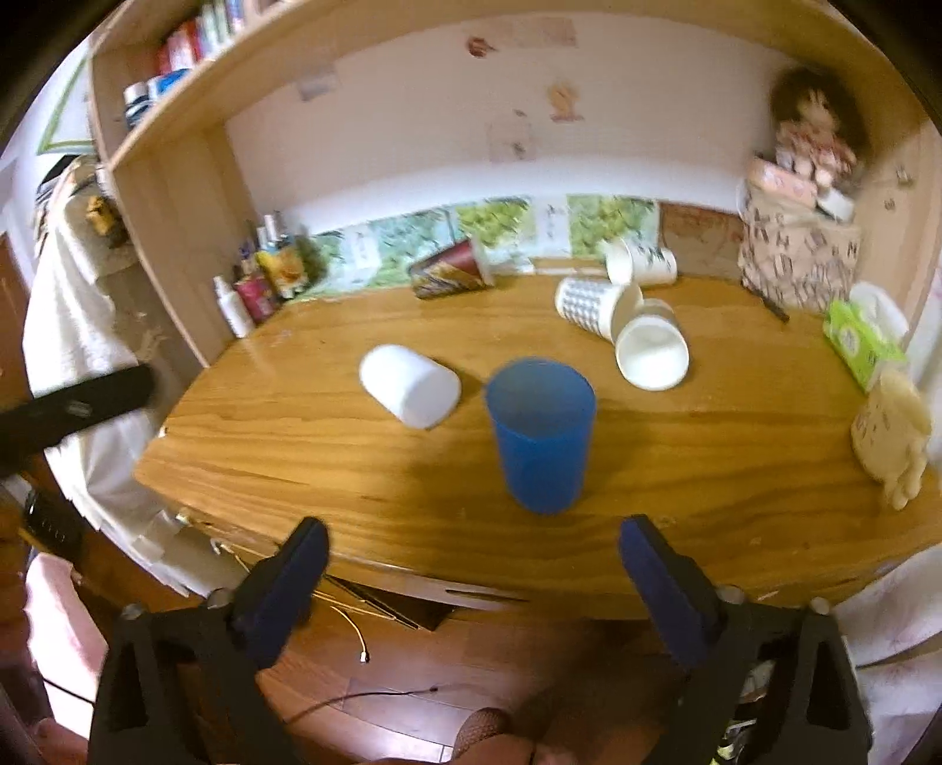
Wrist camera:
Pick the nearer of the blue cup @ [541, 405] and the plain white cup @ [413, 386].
the blue cup

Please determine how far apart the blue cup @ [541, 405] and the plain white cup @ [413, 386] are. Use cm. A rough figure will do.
13 centimetres

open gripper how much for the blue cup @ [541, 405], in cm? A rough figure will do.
6 centimetres

